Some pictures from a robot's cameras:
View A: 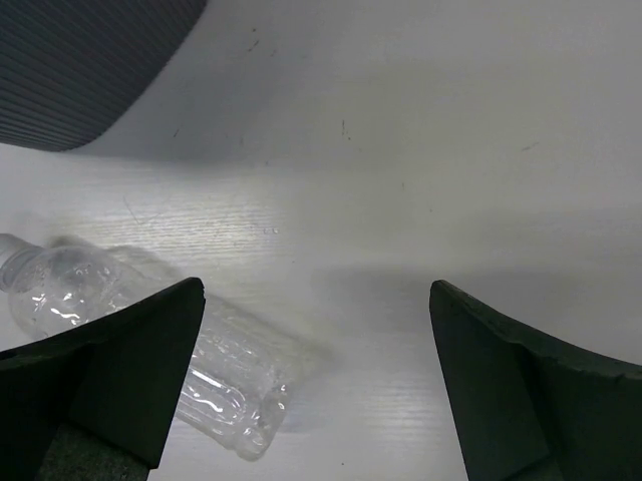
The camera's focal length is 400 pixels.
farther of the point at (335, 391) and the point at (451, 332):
the point at (335, 391)
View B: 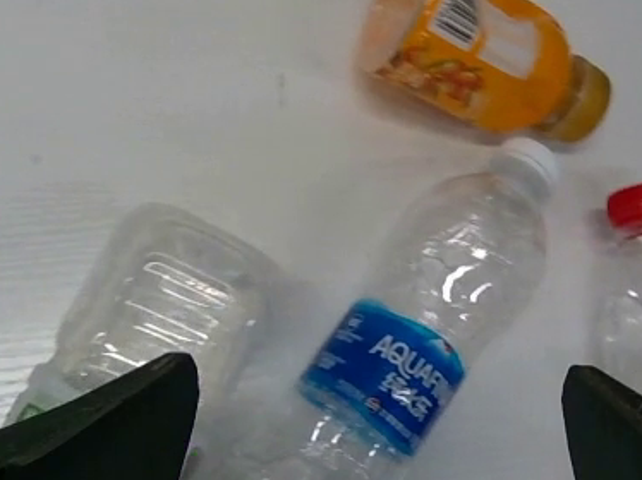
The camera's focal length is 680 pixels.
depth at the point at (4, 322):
0.279 m
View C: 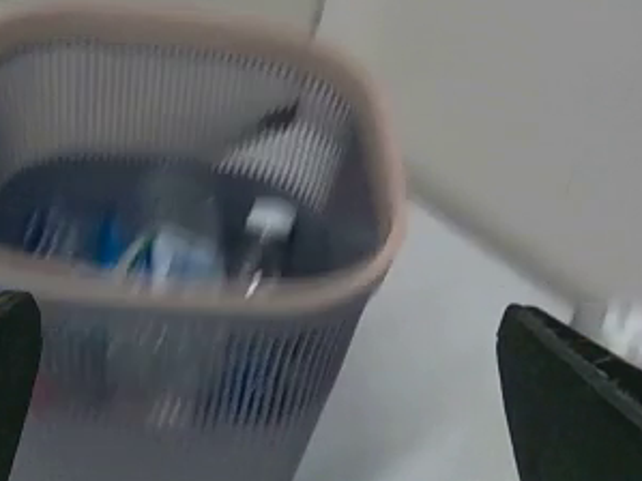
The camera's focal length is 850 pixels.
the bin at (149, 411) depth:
0.394 m
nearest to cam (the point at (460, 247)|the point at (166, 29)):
the point at (166, 29)
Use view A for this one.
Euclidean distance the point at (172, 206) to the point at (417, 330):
0.187 m
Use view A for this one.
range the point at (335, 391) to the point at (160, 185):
0.185 m
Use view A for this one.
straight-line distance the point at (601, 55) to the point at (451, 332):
0.244 m
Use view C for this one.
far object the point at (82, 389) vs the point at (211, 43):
the point at (211, 43)
